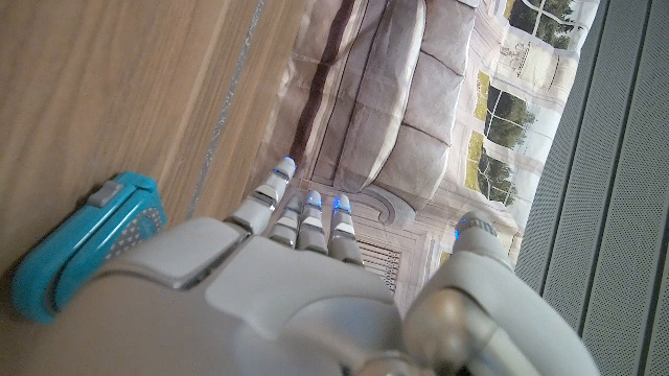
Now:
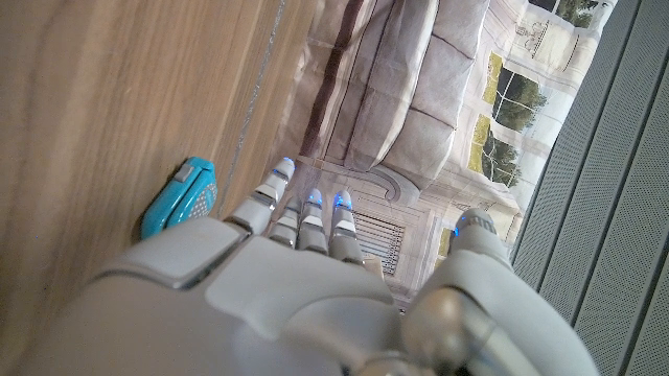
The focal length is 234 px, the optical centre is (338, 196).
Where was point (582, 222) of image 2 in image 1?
[573, 240]
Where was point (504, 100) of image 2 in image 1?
[494, 118]
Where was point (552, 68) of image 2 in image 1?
[537, 86]
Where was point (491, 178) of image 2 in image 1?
[488, 196]
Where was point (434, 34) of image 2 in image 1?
[423, 51]
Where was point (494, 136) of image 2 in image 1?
[488, 153]
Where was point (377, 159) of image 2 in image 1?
[369, 178]
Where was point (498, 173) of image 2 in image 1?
[494, 192]
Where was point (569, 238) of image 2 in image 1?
[562, 256]
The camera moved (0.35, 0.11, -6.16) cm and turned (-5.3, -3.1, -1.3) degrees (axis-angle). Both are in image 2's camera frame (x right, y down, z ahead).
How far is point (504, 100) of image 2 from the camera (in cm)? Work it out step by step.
Same point in image 1: (494, 118)
Lens distortion: small, but non-square pixels can throw off triangulation
Depth: about 73.2 cm
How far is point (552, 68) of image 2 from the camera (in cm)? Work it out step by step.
Same point in image 1: (537, 86)
Lens distortion: small, but non-square pixels can throw off triangulation
Depth: about 72.3 cm
